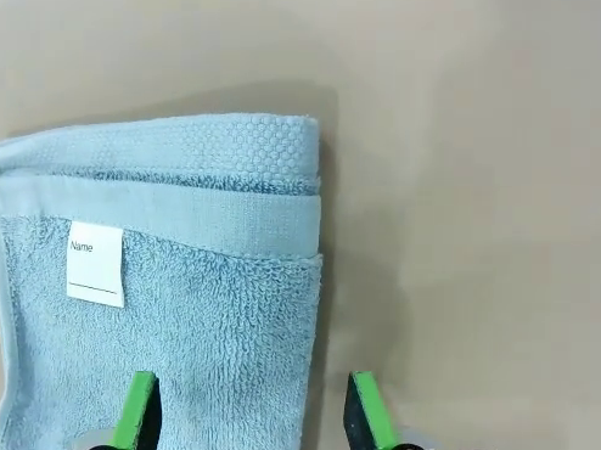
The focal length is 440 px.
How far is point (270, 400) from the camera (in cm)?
14.8
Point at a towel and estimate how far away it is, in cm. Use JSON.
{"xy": [168, 299], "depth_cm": 15.6}
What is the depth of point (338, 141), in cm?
13.9
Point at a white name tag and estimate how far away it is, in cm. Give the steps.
Position in the image: (96, 265)
Edges: (94, 225), (94, 302)
Apparent size = 302 - 225 = 77 px
True size ≈ 3.1 cm
Depth = focal length * true size / apparent size = 440 * 3.1 / 77 = 17.7 cm
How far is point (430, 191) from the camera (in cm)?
13.1
